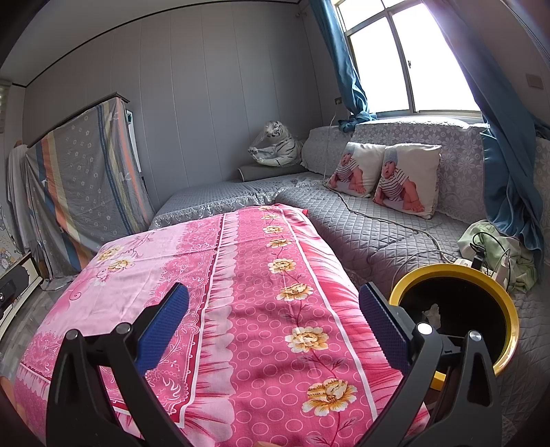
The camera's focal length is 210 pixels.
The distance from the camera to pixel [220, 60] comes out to 188 centimeters.
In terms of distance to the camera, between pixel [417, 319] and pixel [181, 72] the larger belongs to pixel [181, 72].
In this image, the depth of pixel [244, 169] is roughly 214 centimeters.
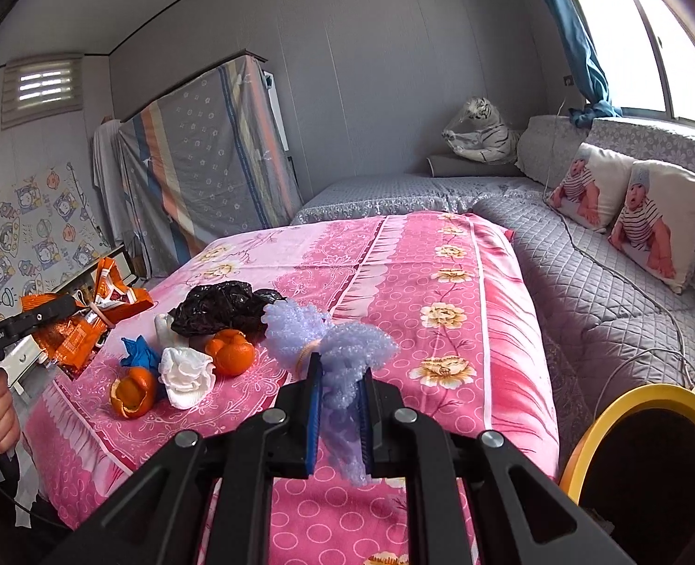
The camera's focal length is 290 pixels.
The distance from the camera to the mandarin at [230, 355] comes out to 27 centimeters.
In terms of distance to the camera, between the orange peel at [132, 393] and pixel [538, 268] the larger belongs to pixel [538, 268].
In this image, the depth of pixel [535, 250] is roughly 68 centimeters.
